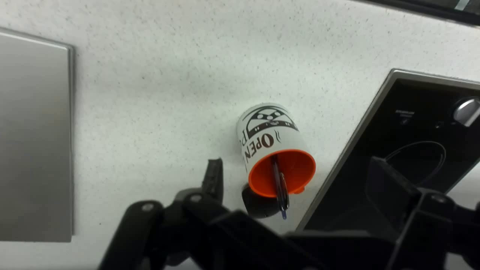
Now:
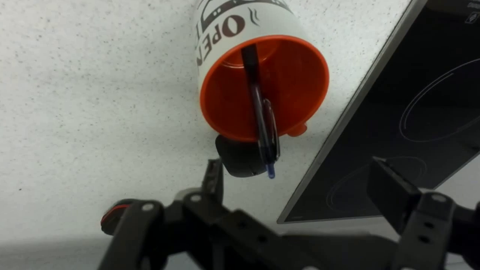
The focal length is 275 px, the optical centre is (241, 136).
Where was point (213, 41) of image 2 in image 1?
[257, 147]
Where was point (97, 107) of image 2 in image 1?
[170, 170]
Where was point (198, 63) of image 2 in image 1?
[247, 156]
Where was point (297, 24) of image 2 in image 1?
[299, 139]
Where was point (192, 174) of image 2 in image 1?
hidden
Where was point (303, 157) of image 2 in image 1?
[302, 205]
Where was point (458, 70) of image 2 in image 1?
[404, 149]
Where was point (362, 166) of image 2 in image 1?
[347, 212]
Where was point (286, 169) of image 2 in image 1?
[289, 213]
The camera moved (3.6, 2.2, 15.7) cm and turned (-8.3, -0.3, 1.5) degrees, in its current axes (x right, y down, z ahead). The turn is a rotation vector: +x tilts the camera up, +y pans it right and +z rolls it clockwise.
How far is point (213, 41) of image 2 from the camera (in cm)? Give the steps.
In image 1: (257, 147)
Lens distortion: small
Without the rotation = (257, 147) rotated by (8.3, 0.3, -1.5) degrees = (258, 107)
Parallax in y = 107 - 41 = 66 px
Pixels from centre = 107 - 136 = -29 px
Depth = (focal length × move down - pixels from centre × move ahead) / parallax = (275 × 2.2 - (-29) × 15.7) / 66 = (605 - (-455.3)) / 66 = 1060.3 / 66 = 16.1 cm
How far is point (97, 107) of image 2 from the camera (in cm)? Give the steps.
In image 1: (170, 170)
Lens distortion: small
Without the rotation = (170, 170) rotated by (8.3, 0.3, -1.5) degrees = (172, 132)
Parallax in x = 172 - 97 = 75 px
Pixels from centre = 172 - 241 = -69 px
Depth = (focal length × move right - pixels from centre × move ahead) / parallax = (275 × 3.6 - (-69) × 15.7) / 75 = (990 - (-1083.3)) / 75 = 2073.3 / 75 = 27.6 cm
